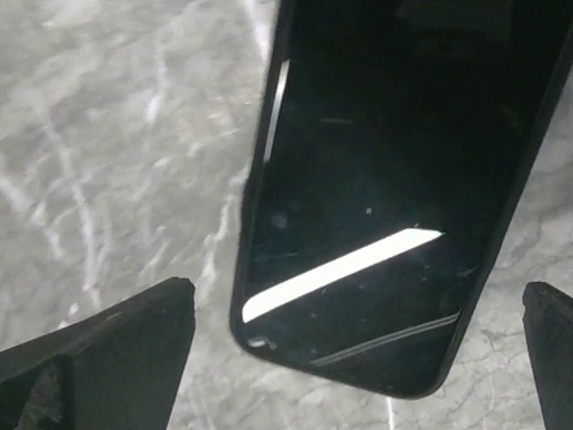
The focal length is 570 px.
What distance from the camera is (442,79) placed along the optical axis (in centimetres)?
14.3

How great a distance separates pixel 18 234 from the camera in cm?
21.9

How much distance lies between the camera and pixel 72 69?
18.4cm

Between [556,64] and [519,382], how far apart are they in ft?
0.364

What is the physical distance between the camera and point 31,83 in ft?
0.624

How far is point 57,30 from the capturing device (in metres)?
0.180

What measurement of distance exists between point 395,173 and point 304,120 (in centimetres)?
2.9

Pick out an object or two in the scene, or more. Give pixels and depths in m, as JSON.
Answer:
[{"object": "black phone", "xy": [415, 146], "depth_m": 0.153}]

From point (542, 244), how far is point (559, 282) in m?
0.015

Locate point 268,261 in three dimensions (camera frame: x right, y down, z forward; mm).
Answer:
(-5, 15, 180)

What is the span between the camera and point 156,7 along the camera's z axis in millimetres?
168

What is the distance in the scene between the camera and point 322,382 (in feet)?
0.689

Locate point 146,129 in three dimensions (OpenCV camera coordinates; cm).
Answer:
(-4.3, -2.7, 18.5)

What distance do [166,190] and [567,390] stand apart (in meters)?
0.136

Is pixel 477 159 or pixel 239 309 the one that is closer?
pixel 477 159

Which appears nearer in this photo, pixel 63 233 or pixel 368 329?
pixel 368 329

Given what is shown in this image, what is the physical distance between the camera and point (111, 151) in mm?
192

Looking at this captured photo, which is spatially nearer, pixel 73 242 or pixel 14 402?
pixel 14 402
